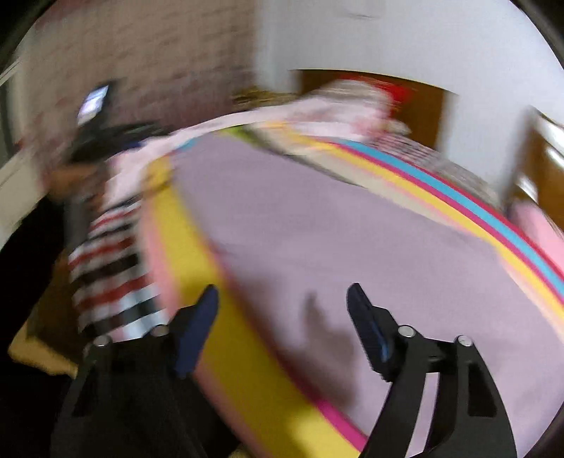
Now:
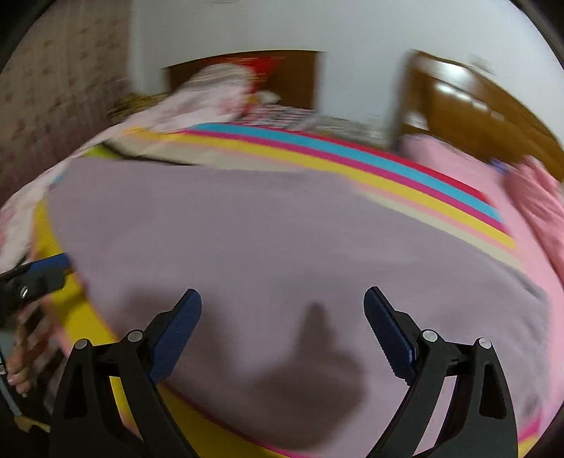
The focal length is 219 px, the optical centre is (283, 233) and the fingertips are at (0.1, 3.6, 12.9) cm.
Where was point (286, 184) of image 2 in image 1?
[453, 242]
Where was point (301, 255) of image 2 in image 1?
[465, 317]
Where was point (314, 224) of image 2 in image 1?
[475, 290]
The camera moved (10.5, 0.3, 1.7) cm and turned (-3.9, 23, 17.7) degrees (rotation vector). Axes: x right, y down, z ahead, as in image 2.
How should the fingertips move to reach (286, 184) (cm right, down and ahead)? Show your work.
In image 1: (453, 242)
Lens distortion: too large to triangulate
Depth by eye: about 26.3 cm
Right of the camera = (x - centre x) * depth / focal length = (286 - 283) * 26.3 / 219 = 0.4 cm
Down from the camera = (y - centre y) * depth / focal length = (184 - 233) * 26.3 / 219 = -5.9 cm
Offset = (right, down, depth) - fingertips = (0.4, -5.9, 26.3) - (0.1, 3.6, 12.9) = (0.3, -9.5, 13.4) cm
Would the fingertips close on that exact spot? no
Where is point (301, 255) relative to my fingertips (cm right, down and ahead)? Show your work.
In image 1: (465, 317)
Lens distortion: too large to triangulate
Depth by eye: about 18.9 cm
Right of the camera = (x - centre x) * depth / focal length = (301 - 283) * 18.9 / 219 = 1.6 cm
Down from the camera = (y - centre y) * depth / focal length = (255 - 233) * 18.9 / 219 = 1.9 cm
Offset = (right, down, depth) - fingertips = (1.6, 1.9, 18.9) - (0.1, 3.6, 12.9) = (1.5, -1.7, 6.0) cm
Would the fingertips close on that exact spot? no
